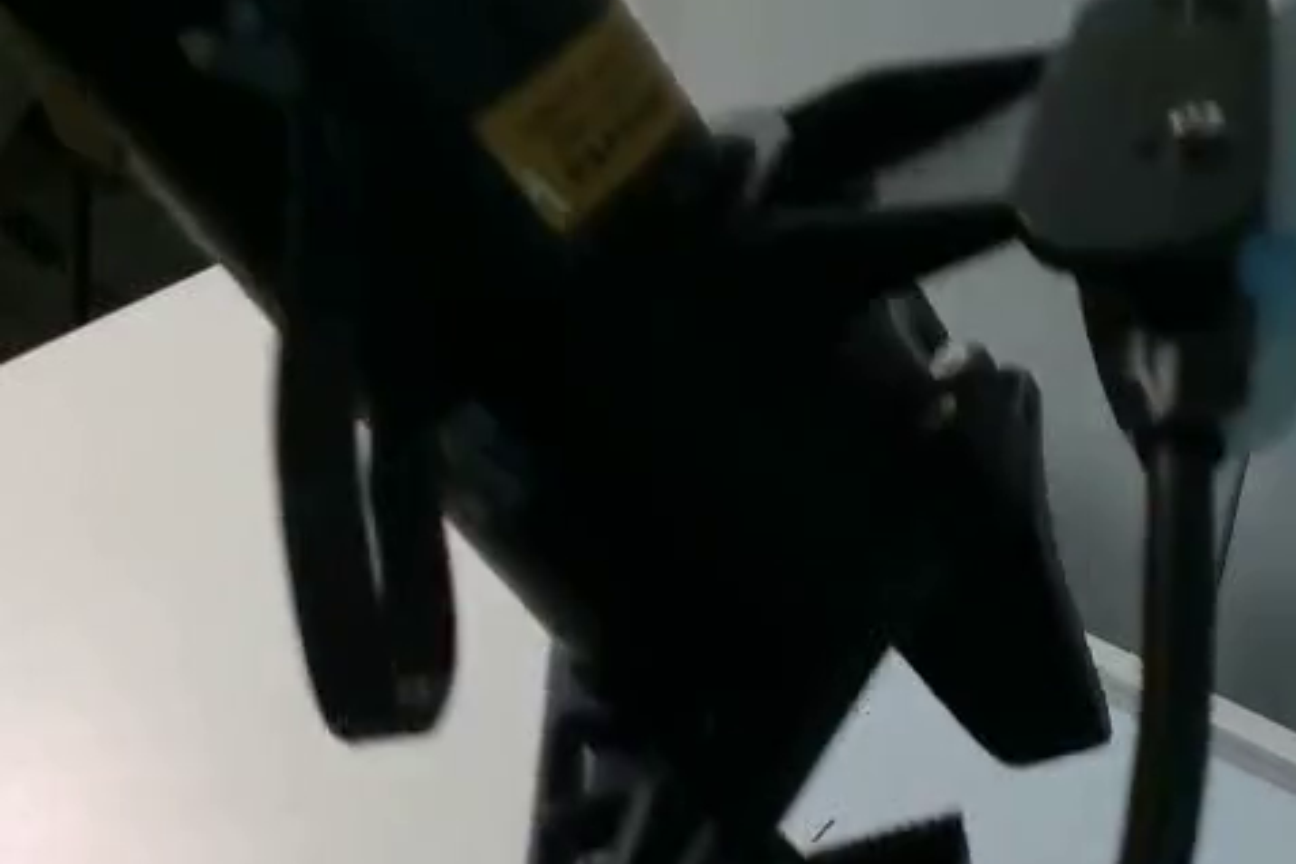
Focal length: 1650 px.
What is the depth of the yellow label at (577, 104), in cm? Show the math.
True size: about 1.5 cm
Opposite edges: (544, 66), (639, 177)
Apparent size = sqrt((639 - 544)^2 + (177 - 66)^2) = 146 px
Distance = focal length * true size / apparent size = 1650 * 1.5 / 146 = 17.0 cm
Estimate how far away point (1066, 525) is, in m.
0.872
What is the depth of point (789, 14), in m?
0.815
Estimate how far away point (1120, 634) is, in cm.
88.3
